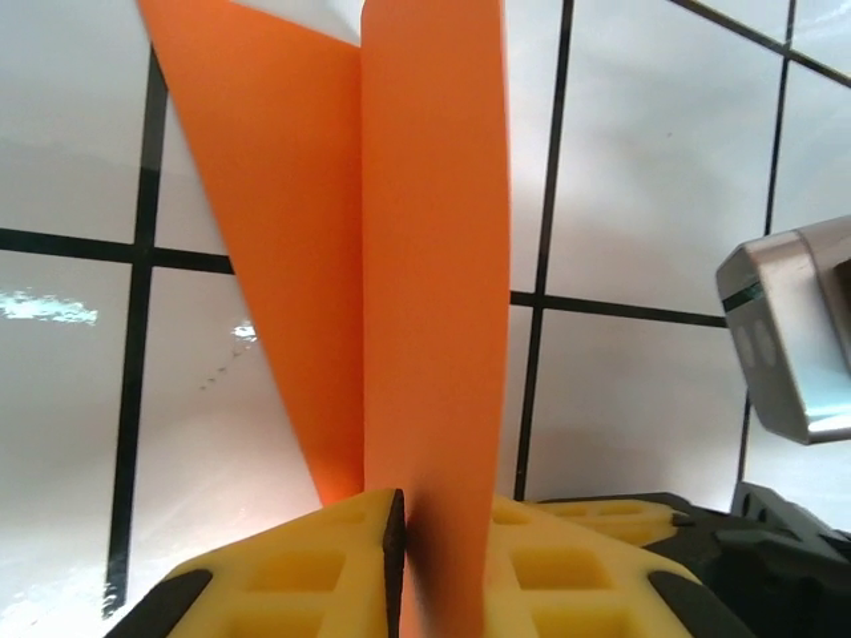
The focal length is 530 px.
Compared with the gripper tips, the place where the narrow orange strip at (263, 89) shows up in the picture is higher.
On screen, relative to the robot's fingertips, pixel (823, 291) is higher.
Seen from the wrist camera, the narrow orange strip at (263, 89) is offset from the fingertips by 3.6 cm to the left.
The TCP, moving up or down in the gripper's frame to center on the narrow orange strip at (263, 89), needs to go 6.7 cm up.
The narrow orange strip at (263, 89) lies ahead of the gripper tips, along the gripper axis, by 5.6 cm.
